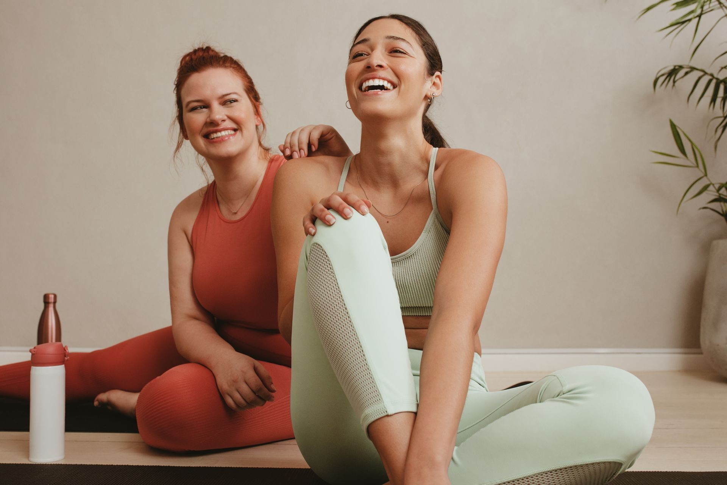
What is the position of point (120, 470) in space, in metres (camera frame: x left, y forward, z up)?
(0.52, 1.24, -0.48)

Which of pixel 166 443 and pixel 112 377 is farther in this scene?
pixel 112 377

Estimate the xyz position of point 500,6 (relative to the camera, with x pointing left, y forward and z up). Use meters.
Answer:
(-0.65, 2.76, 1.12)

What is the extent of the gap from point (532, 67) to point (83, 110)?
2.20 metres

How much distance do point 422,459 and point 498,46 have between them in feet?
7.99

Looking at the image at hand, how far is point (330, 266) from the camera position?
868 millimetres

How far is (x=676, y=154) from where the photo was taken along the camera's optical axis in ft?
8.91

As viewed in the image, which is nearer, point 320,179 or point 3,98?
point 320,179

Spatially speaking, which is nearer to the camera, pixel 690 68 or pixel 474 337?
pixel 474 337

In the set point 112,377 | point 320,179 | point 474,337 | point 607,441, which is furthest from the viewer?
point 112,377

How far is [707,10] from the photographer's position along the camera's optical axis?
2564 mm

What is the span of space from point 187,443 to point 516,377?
5.42ft

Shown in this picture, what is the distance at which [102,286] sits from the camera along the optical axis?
2859 mm

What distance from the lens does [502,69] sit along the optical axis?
277 centimetres

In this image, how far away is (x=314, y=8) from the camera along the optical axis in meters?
2.82

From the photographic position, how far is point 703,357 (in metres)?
2.74

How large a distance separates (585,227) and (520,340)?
615 millimetres

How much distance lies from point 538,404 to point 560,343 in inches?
81.2

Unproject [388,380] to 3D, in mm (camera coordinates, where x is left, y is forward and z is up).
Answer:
(-35, 803, -191)

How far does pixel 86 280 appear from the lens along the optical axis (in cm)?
287

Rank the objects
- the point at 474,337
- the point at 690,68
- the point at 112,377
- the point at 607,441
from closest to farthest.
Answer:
the point at 607,441 < the point at 474,337 < the point at 112,377 < the point at 690,68

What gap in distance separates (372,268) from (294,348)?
241mm

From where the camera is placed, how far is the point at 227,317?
164 centimetres
